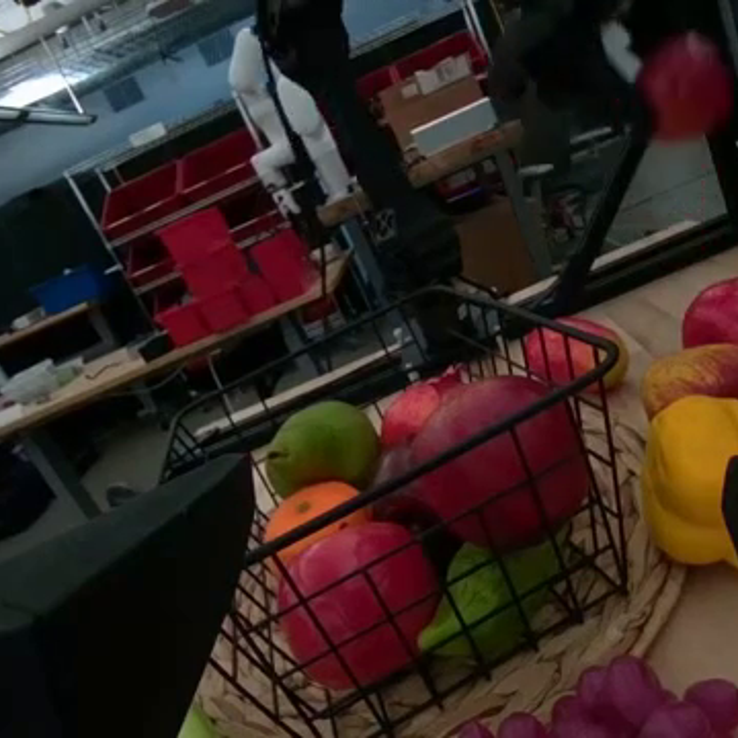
Operator: Measuring x from the photo's centre, increasing to the left, is the basket located at (564, 611)'s horizontal error negative or positive?
Robot: negative
Operator: Which of the gripper's sides, right or left, faces away from the green pear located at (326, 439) from the wrist camera's view?
Robot: right
Operator: If the green pear were put where the red pomegranate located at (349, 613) is and the red pomegranate where the green pear is, would the red pomegranate be moving toward the camera?
Robot: no
Operator: Is the gripper's horizontal pixel coordinate smaller or larger than the green pear's, when x is measured from the left edge of the camera image?
Robot: larger
Operator: If y grows downward from the top of the photo, does the green pear have a smaller y than the red pomegranate?
Robot: yes
Operator: If a background remover erased everything farther away than the nearer of the red pomegranate and the green pear, would the red pomegranate be erased?
Robot: no
